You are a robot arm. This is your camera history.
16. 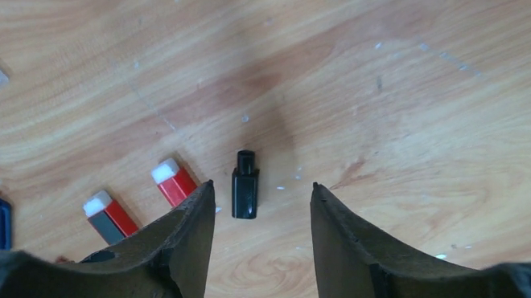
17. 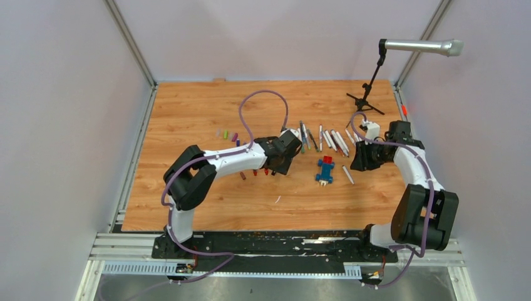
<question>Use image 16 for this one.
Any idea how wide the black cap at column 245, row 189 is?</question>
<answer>0.012 m</answer>
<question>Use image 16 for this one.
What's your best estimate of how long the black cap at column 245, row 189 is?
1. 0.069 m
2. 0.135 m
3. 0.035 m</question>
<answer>3</answer>
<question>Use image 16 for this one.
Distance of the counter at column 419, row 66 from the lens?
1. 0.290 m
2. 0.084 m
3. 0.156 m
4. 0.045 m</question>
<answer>3</answer>
